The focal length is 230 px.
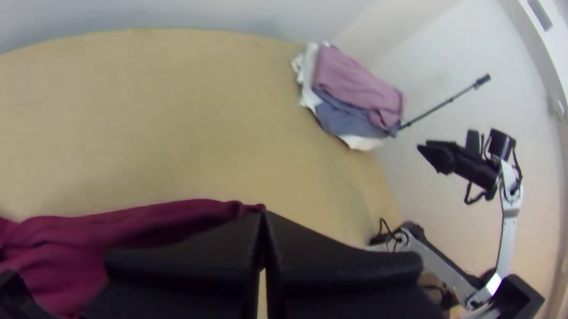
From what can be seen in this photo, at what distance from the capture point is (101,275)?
19.4cm

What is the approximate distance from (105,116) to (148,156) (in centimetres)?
9.7

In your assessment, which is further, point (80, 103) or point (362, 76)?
point (362, 76)

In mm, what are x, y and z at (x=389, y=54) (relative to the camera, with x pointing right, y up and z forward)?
(912, 874, 1671)

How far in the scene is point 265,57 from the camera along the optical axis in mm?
584

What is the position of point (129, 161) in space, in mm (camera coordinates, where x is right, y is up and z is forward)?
(-219, -4, 279)

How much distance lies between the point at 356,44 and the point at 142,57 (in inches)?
48.66

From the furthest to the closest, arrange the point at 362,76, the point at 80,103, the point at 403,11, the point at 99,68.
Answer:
the point at 403,11 → the point at 362,76 → the point at 99,68 → the point at 80,103

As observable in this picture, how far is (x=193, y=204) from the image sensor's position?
315 millimetres

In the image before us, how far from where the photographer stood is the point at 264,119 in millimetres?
486

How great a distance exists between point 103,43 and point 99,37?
2.4cm

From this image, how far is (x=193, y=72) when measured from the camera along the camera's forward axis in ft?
1.350

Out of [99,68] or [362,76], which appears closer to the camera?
[99,68]

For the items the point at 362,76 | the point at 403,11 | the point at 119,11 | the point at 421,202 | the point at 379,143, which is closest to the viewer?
the point at 119,11

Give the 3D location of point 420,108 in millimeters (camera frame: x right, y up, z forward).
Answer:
(1083, 389, 1568)

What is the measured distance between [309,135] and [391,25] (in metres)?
1.141

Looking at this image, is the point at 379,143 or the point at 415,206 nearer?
the point at 379,143

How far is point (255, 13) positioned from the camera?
59.4 centimetres

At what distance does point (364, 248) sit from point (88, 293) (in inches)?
22.99

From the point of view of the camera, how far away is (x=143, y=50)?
1.157ft

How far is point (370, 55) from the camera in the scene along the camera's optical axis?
61.33 inches

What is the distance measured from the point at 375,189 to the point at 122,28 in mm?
812

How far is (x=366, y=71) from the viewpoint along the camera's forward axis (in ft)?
1.965
